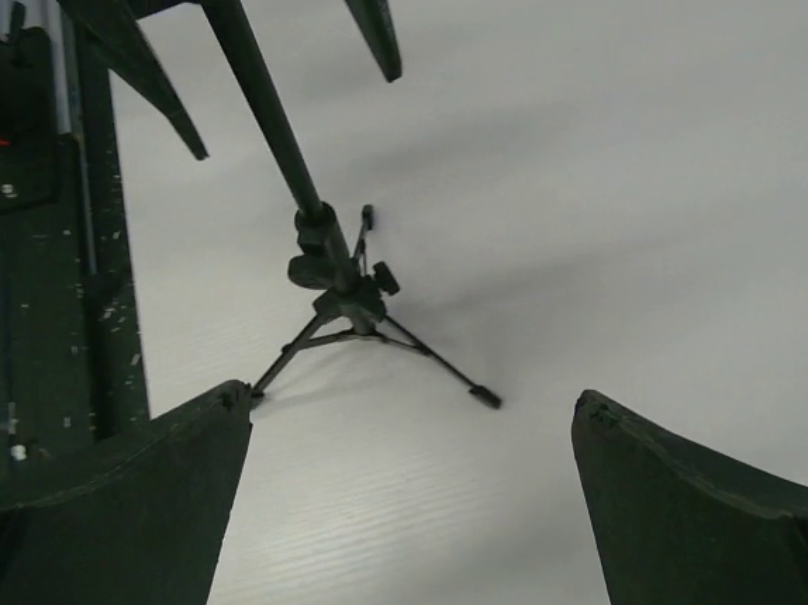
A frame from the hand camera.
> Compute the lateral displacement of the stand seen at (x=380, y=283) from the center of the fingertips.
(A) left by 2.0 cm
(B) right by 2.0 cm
A
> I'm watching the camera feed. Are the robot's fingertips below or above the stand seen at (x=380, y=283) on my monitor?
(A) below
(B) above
A
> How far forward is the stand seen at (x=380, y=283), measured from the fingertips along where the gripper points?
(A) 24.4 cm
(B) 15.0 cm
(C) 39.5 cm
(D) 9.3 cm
B
